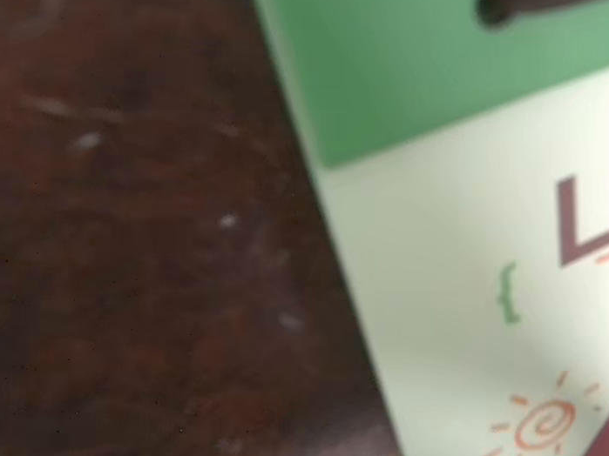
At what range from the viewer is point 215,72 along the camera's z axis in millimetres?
60

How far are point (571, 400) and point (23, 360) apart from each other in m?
0.06

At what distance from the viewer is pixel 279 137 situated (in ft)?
0.21

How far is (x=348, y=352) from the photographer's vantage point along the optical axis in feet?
0.26

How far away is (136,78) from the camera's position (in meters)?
0.06

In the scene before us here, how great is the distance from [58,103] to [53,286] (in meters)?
0.02

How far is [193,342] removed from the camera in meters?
0.07

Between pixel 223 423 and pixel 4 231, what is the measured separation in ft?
0.11

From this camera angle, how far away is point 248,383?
7.8 centimetres

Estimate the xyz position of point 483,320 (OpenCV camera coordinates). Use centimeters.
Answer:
(2.1, 1.0, 6.6)

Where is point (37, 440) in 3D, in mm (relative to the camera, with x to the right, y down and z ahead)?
(-26, 21, 76)

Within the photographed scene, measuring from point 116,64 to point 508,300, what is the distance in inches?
1.73

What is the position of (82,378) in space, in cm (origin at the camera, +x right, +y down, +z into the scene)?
(-2.1, 1.5, 7.3)

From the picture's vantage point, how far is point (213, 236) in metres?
0.07

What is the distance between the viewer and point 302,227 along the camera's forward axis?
0.07 meters

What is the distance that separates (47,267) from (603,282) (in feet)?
0.19

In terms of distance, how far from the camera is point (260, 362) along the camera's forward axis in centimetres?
7.7
